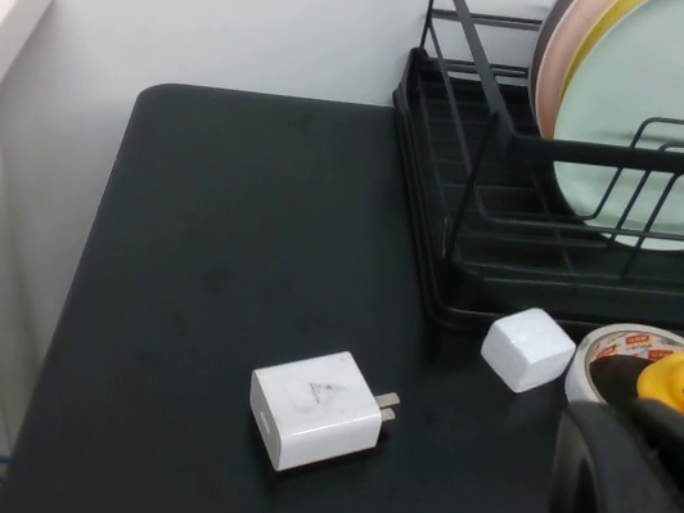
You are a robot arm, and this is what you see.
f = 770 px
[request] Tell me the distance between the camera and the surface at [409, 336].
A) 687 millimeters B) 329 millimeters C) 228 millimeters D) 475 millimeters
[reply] D
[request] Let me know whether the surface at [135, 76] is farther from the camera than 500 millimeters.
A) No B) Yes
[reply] B
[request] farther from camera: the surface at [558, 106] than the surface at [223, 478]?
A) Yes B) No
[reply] A
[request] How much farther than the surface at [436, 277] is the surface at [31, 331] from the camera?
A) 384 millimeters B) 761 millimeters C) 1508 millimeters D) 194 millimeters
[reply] A
